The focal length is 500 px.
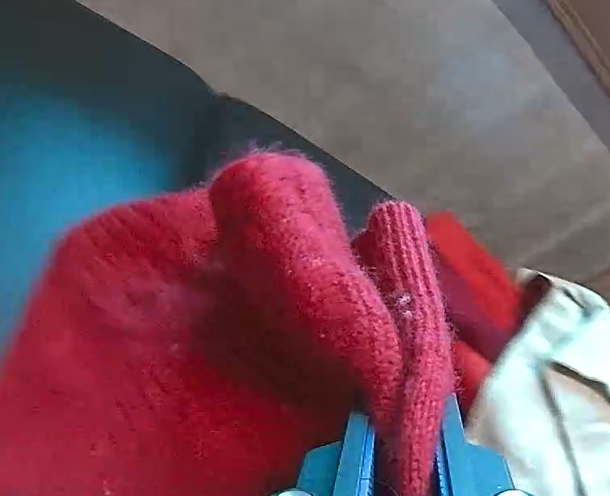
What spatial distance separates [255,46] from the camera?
66.7 centimetres

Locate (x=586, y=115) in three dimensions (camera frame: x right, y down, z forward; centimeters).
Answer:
(47.9, -23.9, 74.5)

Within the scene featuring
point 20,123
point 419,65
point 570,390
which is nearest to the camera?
point 20,123

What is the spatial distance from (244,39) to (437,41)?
0.905 feet

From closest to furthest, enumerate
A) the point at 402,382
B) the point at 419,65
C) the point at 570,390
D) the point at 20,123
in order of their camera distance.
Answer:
1. the point at 402,382
2. the point at 20,123
3. the point at 570,390
4. the point at 419,65

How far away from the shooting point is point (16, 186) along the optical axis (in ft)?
1.04

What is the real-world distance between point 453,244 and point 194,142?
365 millimetres

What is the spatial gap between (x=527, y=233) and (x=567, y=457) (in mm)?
626

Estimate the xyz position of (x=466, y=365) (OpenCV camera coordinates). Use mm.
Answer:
(170, 127, 504)

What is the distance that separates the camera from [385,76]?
0.71 meters

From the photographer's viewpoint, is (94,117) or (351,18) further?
(351,18)

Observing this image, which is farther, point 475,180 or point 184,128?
point 475,180

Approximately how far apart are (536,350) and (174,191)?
0.42 m

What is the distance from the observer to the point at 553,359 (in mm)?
495

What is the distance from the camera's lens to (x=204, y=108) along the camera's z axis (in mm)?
490

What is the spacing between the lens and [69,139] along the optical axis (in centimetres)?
36.5

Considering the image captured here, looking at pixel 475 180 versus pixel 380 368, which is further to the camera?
pixel 475 180

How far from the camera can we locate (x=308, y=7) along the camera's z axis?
2.052ft

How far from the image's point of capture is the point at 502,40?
65.5 centimetres

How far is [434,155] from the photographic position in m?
0.83

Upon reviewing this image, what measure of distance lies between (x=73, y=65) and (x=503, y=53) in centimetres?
59.1

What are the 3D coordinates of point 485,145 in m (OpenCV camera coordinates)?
(0.306, -0.180, 0.811)
